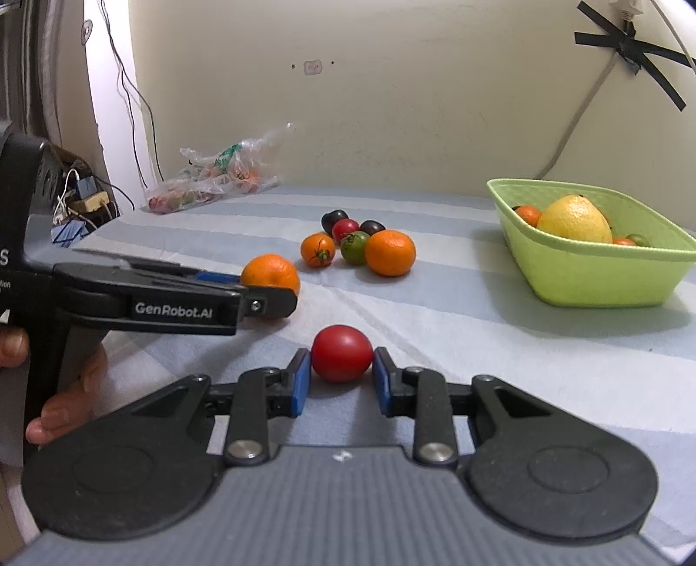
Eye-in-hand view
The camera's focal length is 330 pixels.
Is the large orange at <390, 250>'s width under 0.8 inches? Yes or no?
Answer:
No.
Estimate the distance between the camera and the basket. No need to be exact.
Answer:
Approximately 6 inches.
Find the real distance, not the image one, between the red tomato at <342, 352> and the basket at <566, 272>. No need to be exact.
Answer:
Approximately 6 inches.
